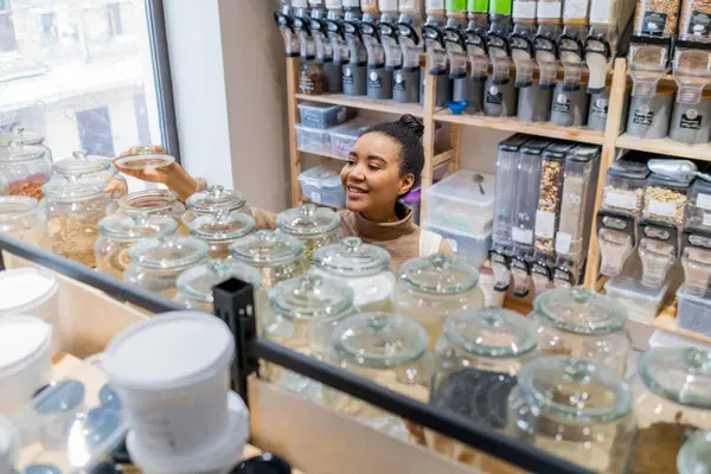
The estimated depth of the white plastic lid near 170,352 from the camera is 1.2 m.
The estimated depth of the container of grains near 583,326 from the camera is 1.4 m.
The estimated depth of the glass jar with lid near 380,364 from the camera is 1.3 m.
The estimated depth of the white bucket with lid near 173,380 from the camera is 1.2 m.
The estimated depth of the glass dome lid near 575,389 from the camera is 1.2 m.
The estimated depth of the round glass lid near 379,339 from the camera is 1.3 m.
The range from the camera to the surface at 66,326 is 1.8 m.
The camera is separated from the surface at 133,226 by 1.7 m.
